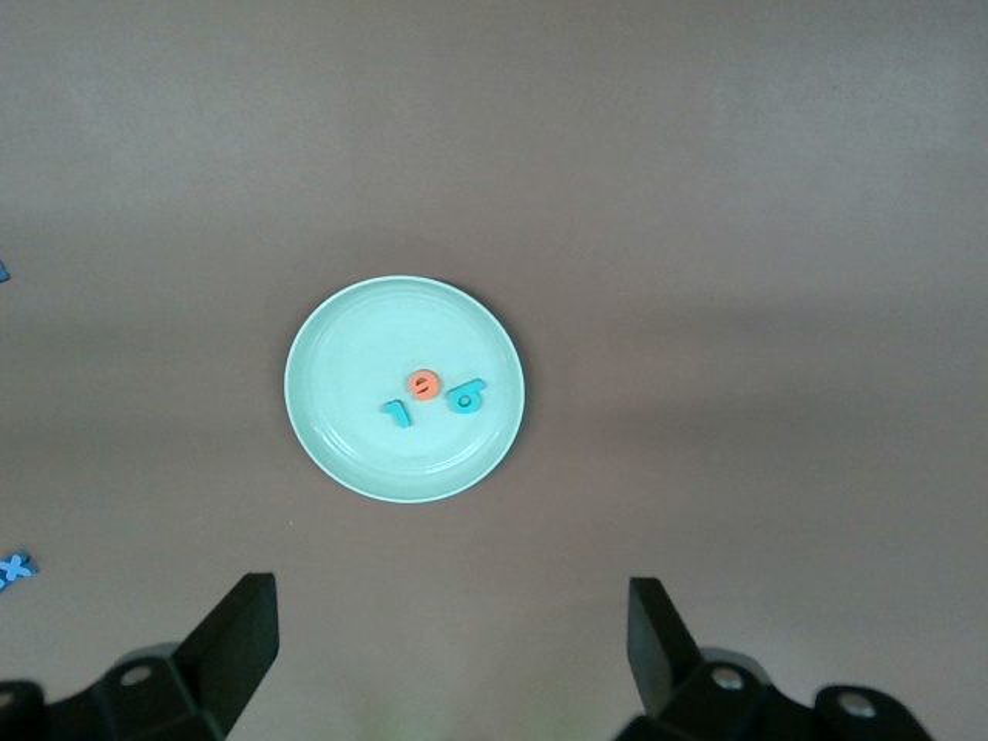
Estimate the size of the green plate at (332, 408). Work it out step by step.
Real size ≈ 20.0 cm
Opposite edges: (284, 389), (525, 389)
Size in pixels = 525 - 284 = 241 px
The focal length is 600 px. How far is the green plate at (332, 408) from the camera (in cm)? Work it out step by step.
Distance = focal length * real size / size in pixels = 600 * 20.0 / 241 = 49.8 cm
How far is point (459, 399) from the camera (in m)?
0.52
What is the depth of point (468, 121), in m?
0.46
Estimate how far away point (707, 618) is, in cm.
59.7
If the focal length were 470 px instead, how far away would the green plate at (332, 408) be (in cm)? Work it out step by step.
Distance = focal length * real size / size in pixels = 470 * 20.0 / 241 = 39.0 cm
